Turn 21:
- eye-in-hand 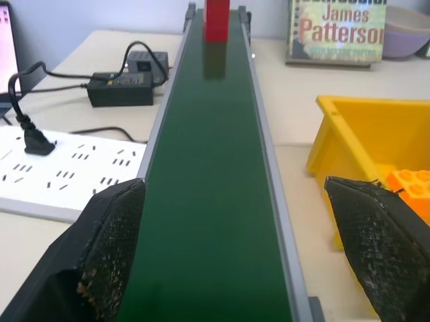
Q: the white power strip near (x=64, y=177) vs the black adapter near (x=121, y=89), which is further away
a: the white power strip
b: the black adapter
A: b
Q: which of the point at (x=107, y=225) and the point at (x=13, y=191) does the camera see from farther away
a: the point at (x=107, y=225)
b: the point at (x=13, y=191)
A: b
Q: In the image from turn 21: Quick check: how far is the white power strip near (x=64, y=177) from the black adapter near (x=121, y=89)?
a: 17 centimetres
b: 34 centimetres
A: a
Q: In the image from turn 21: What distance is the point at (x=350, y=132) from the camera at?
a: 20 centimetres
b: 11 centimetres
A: a
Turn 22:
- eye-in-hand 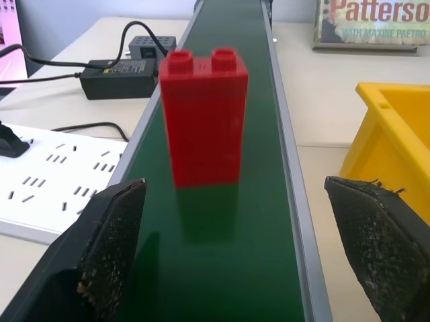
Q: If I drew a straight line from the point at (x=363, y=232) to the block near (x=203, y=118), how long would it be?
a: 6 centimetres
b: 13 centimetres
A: a
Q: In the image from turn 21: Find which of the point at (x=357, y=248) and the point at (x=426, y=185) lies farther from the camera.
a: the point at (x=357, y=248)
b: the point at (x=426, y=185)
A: b
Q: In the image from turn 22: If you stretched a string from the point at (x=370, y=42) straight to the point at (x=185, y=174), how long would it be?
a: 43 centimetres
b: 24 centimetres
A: a
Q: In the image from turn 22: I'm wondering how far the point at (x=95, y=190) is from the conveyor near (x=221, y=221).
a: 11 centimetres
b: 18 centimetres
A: a
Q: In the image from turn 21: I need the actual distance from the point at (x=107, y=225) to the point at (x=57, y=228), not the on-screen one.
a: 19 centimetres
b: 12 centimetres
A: a
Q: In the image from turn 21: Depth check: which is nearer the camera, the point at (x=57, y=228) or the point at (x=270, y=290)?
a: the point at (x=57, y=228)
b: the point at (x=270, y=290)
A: b
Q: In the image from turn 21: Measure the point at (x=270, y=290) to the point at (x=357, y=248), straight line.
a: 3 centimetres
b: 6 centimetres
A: b
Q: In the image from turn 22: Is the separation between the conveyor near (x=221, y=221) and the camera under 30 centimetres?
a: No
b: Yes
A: b
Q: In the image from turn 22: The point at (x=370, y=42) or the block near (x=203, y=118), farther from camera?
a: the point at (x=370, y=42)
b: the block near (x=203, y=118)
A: a
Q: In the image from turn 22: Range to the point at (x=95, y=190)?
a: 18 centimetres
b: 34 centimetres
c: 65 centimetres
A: a
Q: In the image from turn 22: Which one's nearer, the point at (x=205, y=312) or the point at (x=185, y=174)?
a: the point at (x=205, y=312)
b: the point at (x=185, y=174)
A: a
